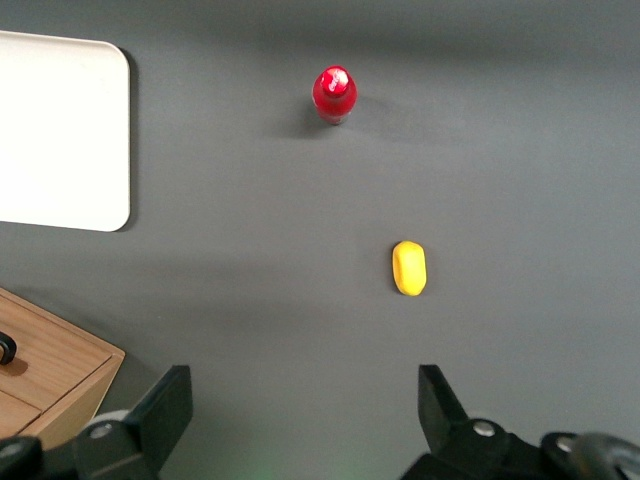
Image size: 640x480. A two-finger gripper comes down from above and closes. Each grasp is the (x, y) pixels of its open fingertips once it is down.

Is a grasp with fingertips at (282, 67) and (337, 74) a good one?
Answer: No

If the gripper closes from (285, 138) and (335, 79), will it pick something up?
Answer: No

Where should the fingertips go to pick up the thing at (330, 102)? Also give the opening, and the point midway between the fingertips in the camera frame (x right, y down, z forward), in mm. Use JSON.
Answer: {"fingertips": [[307, 89], [361, 97]], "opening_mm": 57, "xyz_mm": [10, -154, 403]}

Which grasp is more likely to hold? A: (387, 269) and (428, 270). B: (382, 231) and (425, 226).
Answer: A

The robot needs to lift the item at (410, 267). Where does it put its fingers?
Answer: [[386, 268], [428, 263]]

